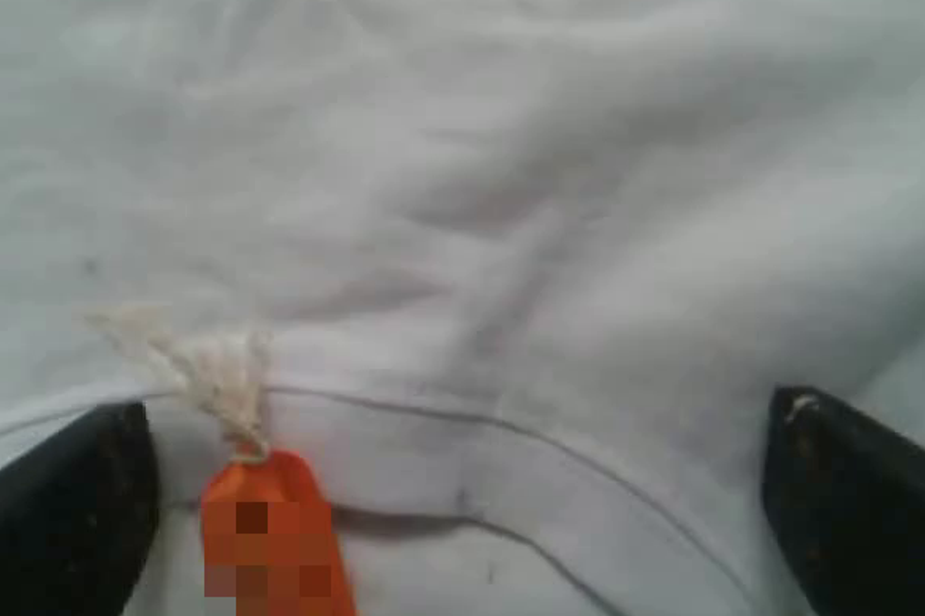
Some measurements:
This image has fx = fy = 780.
The orange tag @ <276, 558> is located 0.032 metres from the end effector's fingertips.
